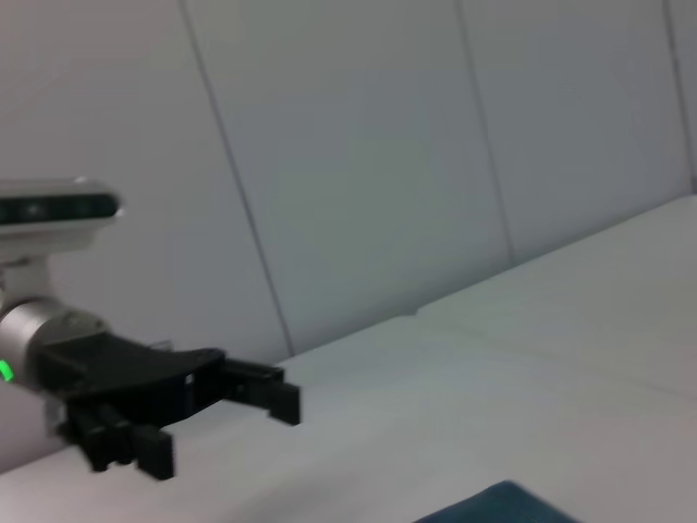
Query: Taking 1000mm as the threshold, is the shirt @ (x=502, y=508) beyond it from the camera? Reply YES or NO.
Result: NO.
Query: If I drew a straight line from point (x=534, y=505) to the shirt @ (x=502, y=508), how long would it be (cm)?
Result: 2.1cm.
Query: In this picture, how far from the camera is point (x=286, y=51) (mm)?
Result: 883mm.
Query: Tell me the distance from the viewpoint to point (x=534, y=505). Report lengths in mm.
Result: 444mm.
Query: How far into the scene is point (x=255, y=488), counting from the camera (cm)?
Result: 57.6cm.
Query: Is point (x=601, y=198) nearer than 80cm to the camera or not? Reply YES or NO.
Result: NO.
